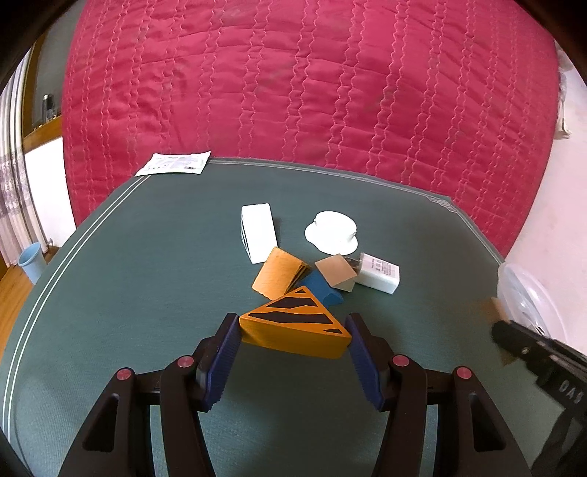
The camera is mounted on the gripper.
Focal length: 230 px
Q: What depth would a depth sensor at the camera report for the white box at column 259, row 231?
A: ~22.8 centimetres.
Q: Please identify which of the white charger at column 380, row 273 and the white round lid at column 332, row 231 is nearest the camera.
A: The white charger.
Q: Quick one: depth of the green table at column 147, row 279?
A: ~18.6 centimetres.
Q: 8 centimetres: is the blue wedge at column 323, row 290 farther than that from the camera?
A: Yes.
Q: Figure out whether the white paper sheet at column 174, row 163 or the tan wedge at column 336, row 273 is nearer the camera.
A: The tan wedge.
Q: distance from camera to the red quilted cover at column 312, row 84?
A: ~37.4 centimetres.
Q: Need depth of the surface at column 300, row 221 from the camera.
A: ~29.8 centimetres.
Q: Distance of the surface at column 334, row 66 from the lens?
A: ~34.4 centimetres.
